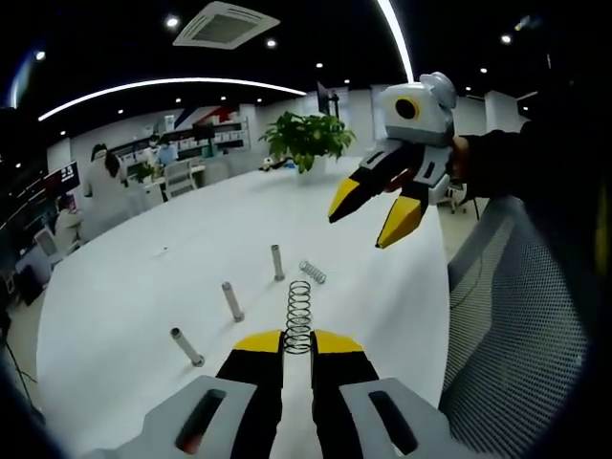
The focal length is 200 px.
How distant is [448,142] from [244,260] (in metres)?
0.364

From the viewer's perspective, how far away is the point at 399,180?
216 mm

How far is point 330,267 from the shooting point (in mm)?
330

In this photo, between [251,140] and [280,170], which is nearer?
[280,170]

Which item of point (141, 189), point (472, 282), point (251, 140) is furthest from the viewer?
point (251, 140)

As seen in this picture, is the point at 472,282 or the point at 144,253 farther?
the point at 144,253

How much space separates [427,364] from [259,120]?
24.728 feet

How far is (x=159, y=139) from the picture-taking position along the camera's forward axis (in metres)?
3.833

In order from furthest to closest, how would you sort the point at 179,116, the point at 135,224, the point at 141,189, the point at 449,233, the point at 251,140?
1. the point at 251,140
2. the point at 179,116
3. the point at 449,233
4. the point at 141,189
5. the point at 135,224

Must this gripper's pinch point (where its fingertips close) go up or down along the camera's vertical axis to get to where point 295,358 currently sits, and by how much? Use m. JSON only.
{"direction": "down", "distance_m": 0.072}

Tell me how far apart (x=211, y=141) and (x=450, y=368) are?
15.476 ft

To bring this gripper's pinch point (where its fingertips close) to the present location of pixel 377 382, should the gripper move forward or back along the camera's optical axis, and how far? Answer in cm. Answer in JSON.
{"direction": "back", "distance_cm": 6.3}

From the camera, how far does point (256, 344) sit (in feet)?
0.275

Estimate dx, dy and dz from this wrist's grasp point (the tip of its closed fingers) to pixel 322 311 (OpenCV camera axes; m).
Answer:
(0.023, 0.035, 0.131)

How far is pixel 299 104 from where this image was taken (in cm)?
538.2

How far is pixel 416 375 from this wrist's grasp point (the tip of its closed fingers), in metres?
0.142

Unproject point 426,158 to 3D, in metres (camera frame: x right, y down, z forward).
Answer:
(0.124, -0.079, 0.162)

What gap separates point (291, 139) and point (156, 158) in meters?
4.299

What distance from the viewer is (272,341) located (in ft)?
0.291

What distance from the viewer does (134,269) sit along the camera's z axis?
13.81 inches

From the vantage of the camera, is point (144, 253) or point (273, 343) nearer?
point (273, 343)

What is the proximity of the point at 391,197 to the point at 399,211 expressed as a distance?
0.562m

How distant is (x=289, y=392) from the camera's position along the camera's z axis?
5.96 inches

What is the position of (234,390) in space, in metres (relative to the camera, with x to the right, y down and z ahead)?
(-0.022, 0.049, 0.049)

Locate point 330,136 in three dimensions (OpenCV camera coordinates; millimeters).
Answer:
(116, -415, 747)

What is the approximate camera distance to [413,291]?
0.839 feet

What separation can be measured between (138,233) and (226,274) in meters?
0.514
